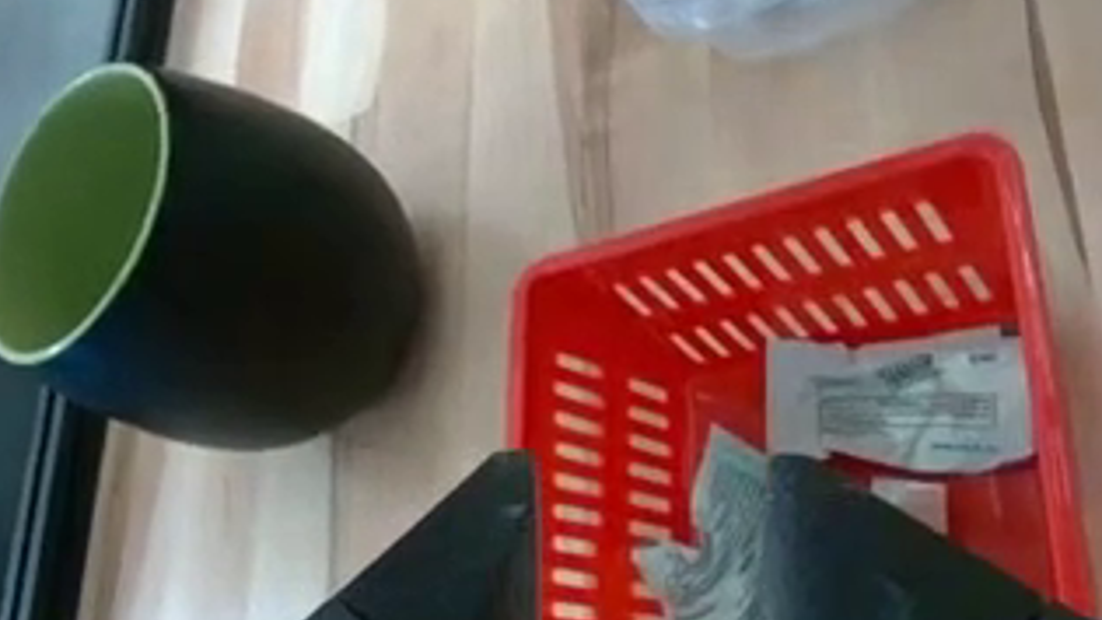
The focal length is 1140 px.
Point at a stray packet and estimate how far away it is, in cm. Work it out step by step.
Location: (918, 404)
Edges: (899, 345), (899, 467)
Size in pixels = 467 - 345 = 122 px
True size ~ 2.7 cm
Distance = focal length * true size / size in pixels = 1140 * 2.7 / 122 = 25.2 cm
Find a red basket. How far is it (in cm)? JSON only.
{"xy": [879, 253], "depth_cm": 23.4}
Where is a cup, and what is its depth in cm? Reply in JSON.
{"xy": [197, 281], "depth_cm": 28.2}
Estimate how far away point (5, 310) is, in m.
0.310
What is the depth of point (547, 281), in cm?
25.6
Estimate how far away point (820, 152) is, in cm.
28.9
